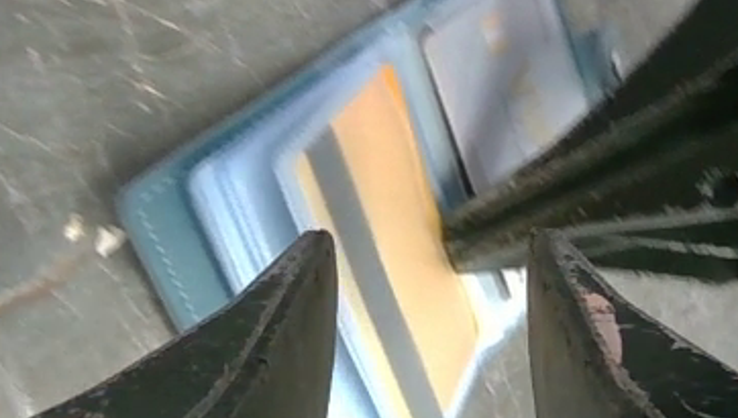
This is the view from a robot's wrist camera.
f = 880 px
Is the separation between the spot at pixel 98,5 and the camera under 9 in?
yes
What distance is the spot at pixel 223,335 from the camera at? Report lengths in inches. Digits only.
4.0
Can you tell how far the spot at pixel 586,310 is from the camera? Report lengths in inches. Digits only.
4.1
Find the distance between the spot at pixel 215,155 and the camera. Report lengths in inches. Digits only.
7.2
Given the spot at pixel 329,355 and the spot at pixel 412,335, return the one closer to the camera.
spot at pixel 329,355
